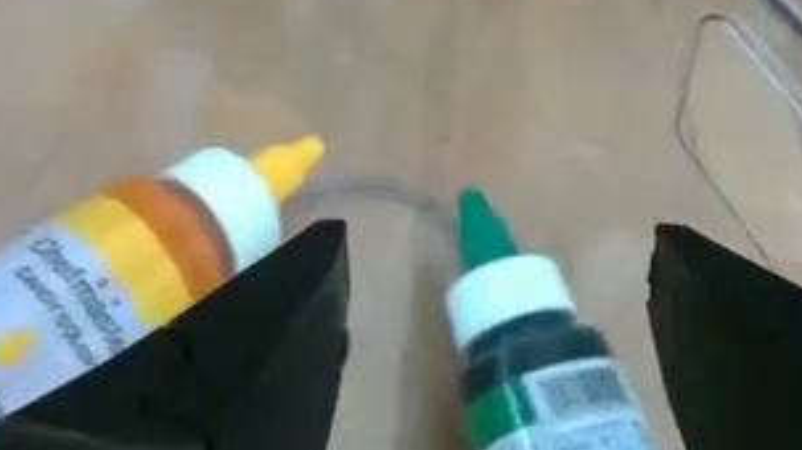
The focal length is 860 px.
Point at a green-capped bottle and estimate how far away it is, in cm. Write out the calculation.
Position in the image: (528, 393)
Edge pixels: (465, 415), (620, 370)
Size in the image = √((620 - 465)² + (415 - 370)²) = 161 px
True size ≈ 3.2 cm
Distance = focal length × true size / size in the image = 860 × 3.2 / 161 = 17.1 cm
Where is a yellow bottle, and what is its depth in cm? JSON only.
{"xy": [64, 297], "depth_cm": 15.2}
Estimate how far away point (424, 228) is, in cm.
22.9
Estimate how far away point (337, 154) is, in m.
0.236
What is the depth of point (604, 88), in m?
0.291
